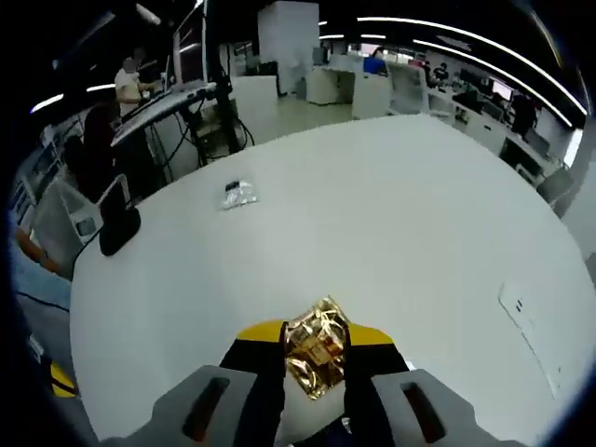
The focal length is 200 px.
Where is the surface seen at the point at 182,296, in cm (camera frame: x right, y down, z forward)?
(-12.7, 6.2, 15.8)

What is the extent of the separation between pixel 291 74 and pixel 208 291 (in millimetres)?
4099

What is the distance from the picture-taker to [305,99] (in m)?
2.997

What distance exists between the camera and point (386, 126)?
42.3 cm

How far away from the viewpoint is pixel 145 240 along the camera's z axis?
0.201m

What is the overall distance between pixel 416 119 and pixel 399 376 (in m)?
0.701

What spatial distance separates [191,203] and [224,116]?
0.421 m

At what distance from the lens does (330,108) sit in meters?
2.711

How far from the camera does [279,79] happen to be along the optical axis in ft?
9.498

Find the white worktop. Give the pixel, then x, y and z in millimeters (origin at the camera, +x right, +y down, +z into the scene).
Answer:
[391,223], at (93, -11, 215)

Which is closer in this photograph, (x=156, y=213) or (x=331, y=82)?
(x=156, y=213)

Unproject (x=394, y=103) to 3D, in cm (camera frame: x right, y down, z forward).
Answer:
(72.9, -113.9, 133.9)

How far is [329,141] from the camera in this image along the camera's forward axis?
0.348 m

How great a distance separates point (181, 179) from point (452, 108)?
2.347m

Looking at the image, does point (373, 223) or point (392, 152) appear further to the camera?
point (392, 152)

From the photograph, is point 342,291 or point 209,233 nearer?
point 342,291

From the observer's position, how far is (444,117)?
1.125m

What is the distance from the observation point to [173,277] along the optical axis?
0.558 feet

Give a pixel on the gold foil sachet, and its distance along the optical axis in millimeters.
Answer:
(317,358), 128 millimeters
